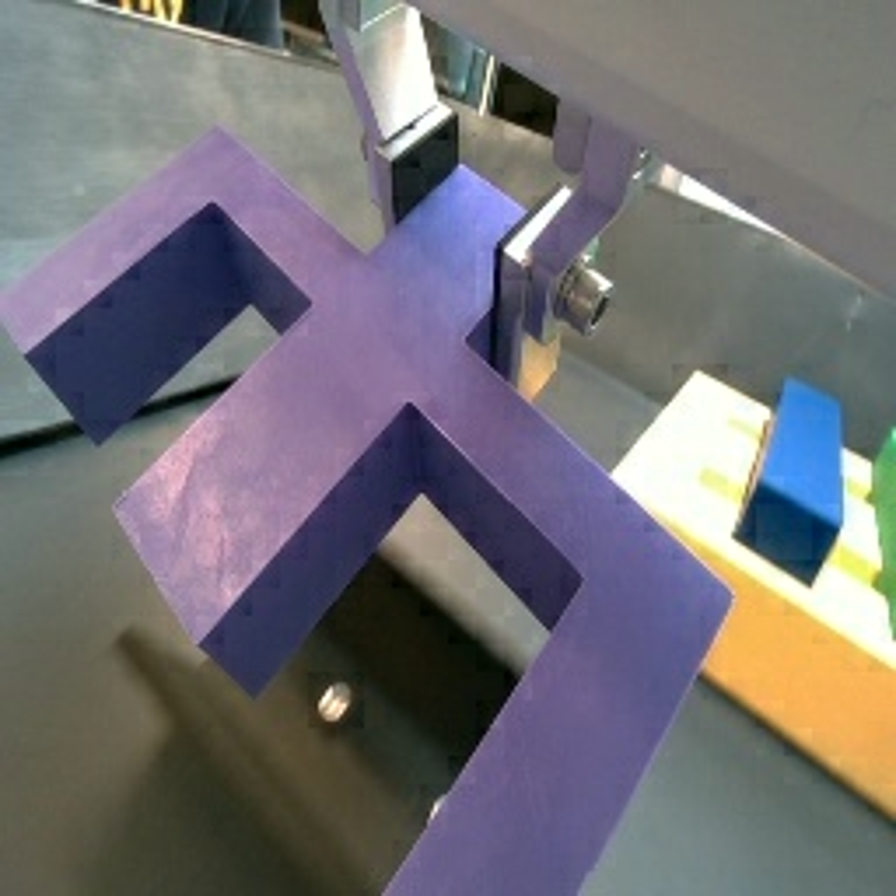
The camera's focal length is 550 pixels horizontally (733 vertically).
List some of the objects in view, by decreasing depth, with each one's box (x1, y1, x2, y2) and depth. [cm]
1. green block: [872, 430, 896, 637]; 36.0 cm
2. blue block: [735, 378, 844, 584]; 25.3 cm
3. yellow wooden board: [612, 374, 896, 819]; 24.6 cm

